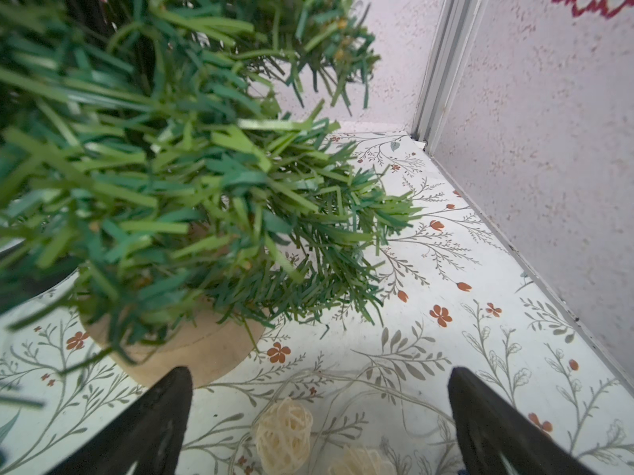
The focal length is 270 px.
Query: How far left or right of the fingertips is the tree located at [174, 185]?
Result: left: 43 mm
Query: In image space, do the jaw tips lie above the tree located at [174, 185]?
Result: no
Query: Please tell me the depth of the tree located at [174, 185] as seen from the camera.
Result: approx. 77 mm
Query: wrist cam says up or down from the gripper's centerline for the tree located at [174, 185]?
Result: up
